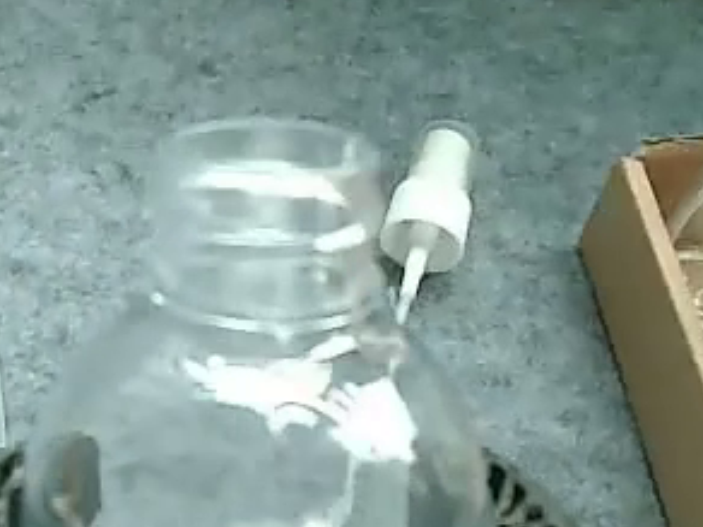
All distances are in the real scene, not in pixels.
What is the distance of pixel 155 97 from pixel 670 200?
0.150m

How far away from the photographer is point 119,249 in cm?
29.7

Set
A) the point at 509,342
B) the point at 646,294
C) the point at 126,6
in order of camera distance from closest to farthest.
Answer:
the point at 646,294 < the point at 509,342 < the point at 126,6

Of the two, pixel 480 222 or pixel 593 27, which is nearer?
pixel 480 222

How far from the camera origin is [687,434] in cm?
26.4

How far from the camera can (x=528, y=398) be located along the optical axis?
0.292 m

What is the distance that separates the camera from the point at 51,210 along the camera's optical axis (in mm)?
300

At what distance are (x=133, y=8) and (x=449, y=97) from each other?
0.343ft

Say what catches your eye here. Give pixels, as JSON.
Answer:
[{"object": "clear bottle", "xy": [266, 395]}]

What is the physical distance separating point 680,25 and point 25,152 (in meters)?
0.218

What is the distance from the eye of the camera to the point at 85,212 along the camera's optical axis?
0.990ft

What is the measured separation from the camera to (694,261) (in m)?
0.307

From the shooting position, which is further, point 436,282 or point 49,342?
point 436,282

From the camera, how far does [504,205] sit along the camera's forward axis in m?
0.324

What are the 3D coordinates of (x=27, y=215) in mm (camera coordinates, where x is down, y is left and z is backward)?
(-14, 91, -299)

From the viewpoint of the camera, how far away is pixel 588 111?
0.347 m

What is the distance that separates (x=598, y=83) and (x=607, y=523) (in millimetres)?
144

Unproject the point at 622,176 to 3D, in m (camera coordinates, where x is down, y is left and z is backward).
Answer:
(-0.022, -0.069, -0.285)
